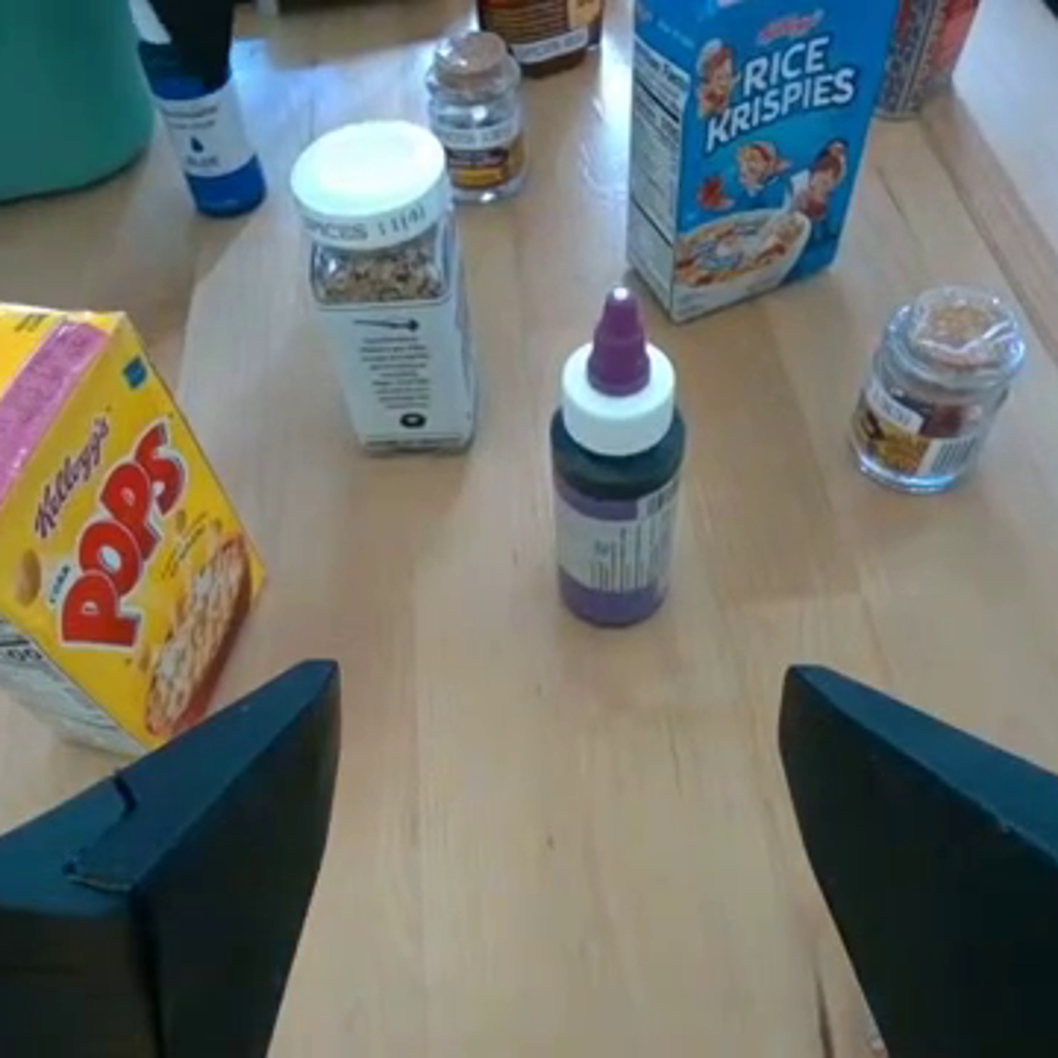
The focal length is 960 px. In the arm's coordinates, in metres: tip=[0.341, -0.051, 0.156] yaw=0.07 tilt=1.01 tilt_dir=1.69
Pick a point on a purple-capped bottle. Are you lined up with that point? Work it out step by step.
Purple-capped bottle: pixel (615, 421)
Spot straight below the gripper: (566, 1014)
Offset right in the image ≈ 0.020 m
Offset up in the image ≈ 0.111 m
Image right, in the arm's axes = (cos(yaw), sin(yaw)) = (cos(0.07), sin(0.07)) = (0.998, 0.070)
Image up, in the arm's axes = (-sin(yaw), cos(yaw)) = (-0.070, 0.998)
Move = offset right · image right + offset up · image up = 0.020 · (0.998, 0.070) + 0.111 · (-0.070, 0.998) = (0.012, 0.112) m
New position = tip + move = (0.341, -0.051) + (0.012, 0.112) = (0.353, 0.061) m
Length of the move = √(0.012² + 0.112²) = 0.113 m
Lined up (within 0.02 m)? 0.113 ≥ 0.02, so no
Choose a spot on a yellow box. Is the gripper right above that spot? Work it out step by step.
Yellow box: pixel (27, 515)
Spot straight below the gripper: (566, 1014)
Offset right in the image ≈ -0.112 m
Offset up in the image ≈ 0.080 m
Image right, in the arm's axes = (cos(yaw), sin(yaw)) = (cos(0.07), sin(0.07)) = (0.998, 0.070)
Image up, in the arm's axes = (-sin(yaw), cos(yaw)) = (-0.070, 0.998)
Move = offset right · image right + offset up · image up = -0.112 · (0.998, 0.070) + 0.080 · (-0.070, 0.998) = (-0.117, 0.072) m
New position = tip + move = (0.341, -0.051) + (-0.117, 0.072) = (0.224, 0.021) m
Length of the move = √((-0.117)² + 0.072²) = 0.137 m
Lined up (within 0.02 m)? 0.137 ≥ 0.02, so no
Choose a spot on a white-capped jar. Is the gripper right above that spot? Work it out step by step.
White-capped jar: pixel (374, 195)
Spot straight below the gripper: (566, 1014)
Offset right in the image ≈ -0.041 m
Offset up in the image ≈ 0.187 m
Image right, in the arm's axes = (cos(yaw), sin(yaw)) = (cos(0.07), sin(0.07)) = (0.998, 0.070)
Image up, in the arm's axes = (-sin(yaw), cos(yaw)) = (-0.070, 0.998)
Move = offset right · image right + offset up · image up = -0.041 · (0.998, 0.070) + 0.187 · (-0.070, 0.998) = (-0.054, 0.184) m
New position = tip + move = (0.341, -0.051) + (-0.054, 0.184) = (0.287, 0.133) m
Length of the move = √((-0.054)² + 0.184²) = 0.192 m
Lined up (within 0.02 m)? 0.192 ≥ 0.02, so no
